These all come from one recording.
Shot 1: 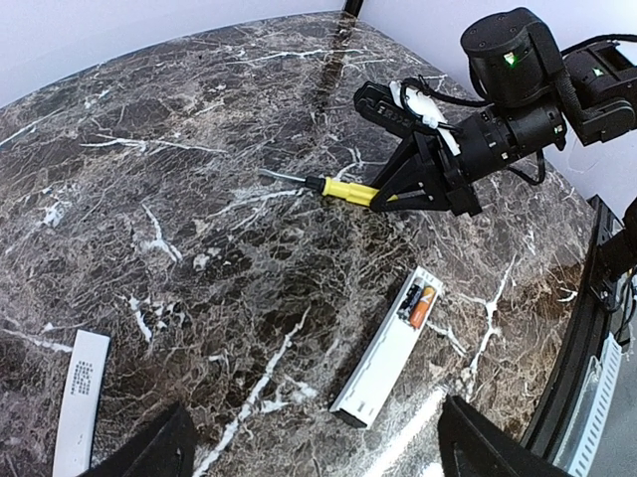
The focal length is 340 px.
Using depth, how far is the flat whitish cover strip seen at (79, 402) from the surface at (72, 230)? approx. 153mm
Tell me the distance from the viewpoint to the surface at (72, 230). approx. 259mm
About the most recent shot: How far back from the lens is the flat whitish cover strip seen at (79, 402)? approx. 188mm
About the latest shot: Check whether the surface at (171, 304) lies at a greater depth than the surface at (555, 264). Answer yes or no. no
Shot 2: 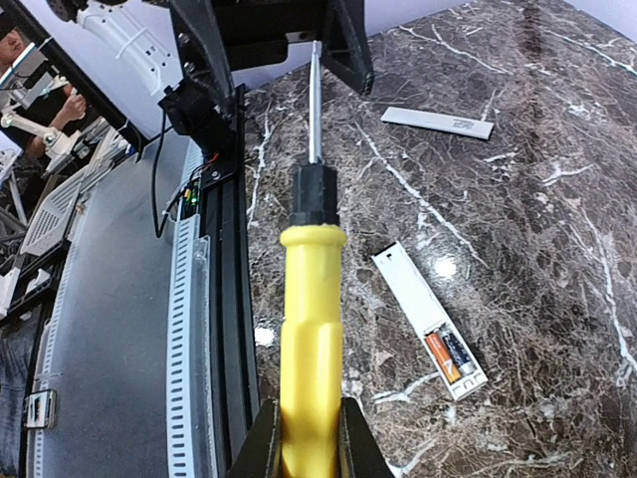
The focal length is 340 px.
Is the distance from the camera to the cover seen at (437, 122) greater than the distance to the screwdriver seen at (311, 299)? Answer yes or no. yes
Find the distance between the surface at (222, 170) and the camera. approx. 516mm
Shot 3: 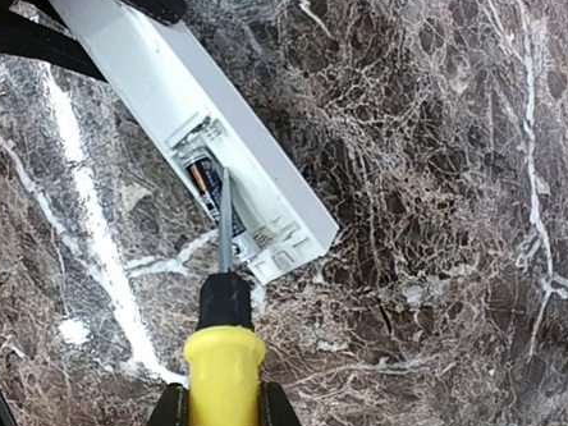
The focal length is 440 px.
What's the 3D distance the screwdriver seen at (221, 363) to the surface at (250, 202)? approx. 67mm
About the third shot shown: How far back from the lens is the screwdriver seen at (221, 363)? approx. 89mm
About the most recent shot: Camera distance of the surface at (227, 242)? approx. 124mm
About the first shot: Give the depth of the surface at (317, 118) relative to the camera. approx. 414mm
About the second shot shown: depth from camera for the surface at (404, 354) approx. 274mm
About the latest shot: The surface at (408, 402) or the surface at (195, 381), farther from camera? the surface at (408, 402)
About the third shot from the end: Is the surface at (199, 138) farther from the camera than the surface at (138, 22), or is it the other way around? the surface at (138, 22)
